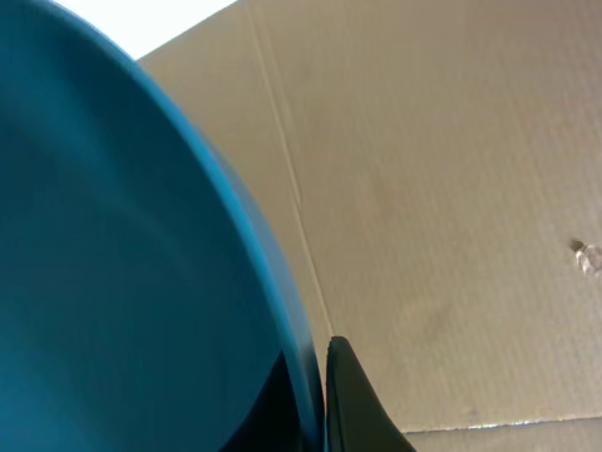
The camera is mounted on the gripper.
What is the depth value of the spot at pixel 565,355? No need to be exact. 28 cm
What is the depth value of the spot at pixel 176,80? No need to be exact. 41 cm
What is the depth value of the spot at pixel 103,251? No need to be exact. 13 cm
What is the depth value of the spot at pixel 521,386? No need to be exact. 29 cm
What is the depth value of the spot at pixel 0,412? No need to be exact. 15 cm
What is the depth value of the spot at pixel 371,185? No need to be exact. 33 cm
Tell me how far into the scene the spot at pixel 391,245 sits, measured from the camera. No need to be exact. 33 cm
